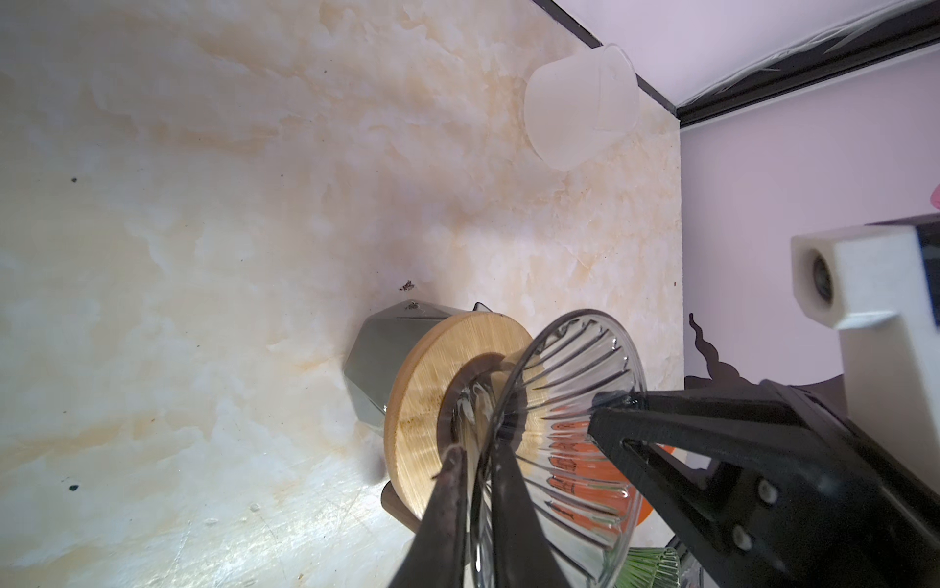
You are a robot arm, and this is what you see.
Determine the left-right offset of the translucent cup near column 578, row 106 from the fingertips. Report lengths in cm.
9.9 to the right
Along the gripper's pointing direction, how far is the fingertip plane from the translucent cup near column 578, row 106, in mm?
272
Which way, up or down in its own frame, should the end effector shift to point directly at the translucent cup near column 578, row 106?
up
